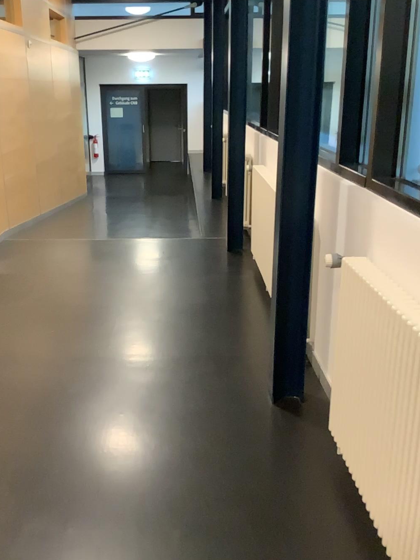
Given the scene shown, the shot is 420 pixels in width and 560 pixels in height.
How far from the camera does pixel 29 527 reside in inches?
89.0

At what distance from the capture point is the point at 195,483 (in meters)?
2.53

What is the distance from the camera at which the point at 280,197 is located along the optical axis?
3057 mm

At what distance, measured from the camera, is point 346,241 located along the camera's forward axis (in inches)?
118

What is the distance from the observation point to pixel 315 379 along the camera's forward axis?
3.31 meters

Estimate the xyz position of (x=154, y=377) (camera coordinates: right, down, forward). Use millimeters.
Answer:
(-290, 511, 3481)

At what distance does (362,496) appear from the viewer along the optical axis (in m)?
2.30

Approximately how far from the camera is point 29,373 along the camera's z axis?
3.52m

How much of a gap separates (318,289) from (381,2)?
1.23 metres

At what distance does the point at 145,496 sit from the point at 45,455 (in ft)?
1.72

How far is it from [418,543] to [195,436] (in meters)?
1.33

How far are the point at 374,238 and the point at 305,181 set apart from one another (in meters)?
0.57

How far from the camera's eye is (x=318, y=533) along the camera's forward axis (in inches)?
87.8

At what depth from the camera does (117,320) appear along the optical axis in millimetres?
4344

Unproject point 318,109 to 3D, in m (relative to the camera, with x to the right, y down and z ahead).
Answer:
(0.50, -0.79, 3.16)

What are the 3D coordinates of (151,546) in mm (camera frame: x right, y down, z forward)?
(-193, 887, 2169)
